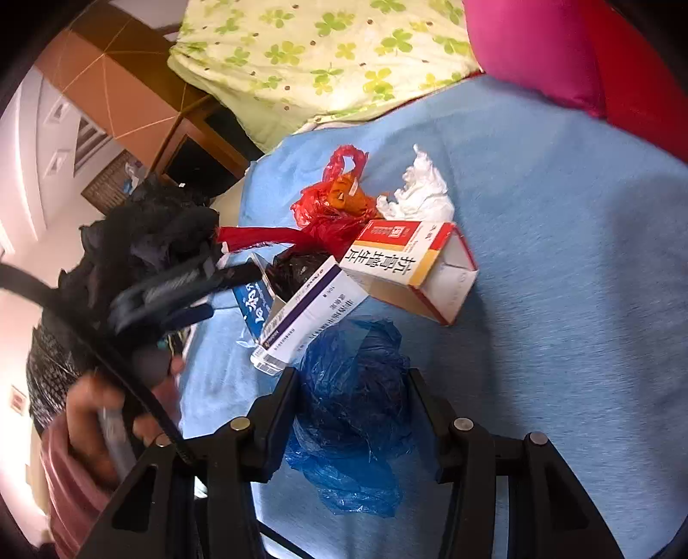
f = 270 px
(1) I want to know how far the crumpled blue plastic bag at (353, 413) is from the camera.
1. 4.7 cm
2. 9.3 cm
Solution: 2. 9.3 cm
(2) Tell me the distance between the crumpled blue plastic bag at (353, 413) and the surface at (373, 119).
1. 32.8 cm
2. 312.0 cm
3. 147.3 cm
4. 69.6 cm
Solution: 4. 69.6 cm
(3) what is distance of the blue blanket at (559, 267) to the camera
1. 13.0 cm
2. 25.3 cm
Solution: 1. 13.0 cm
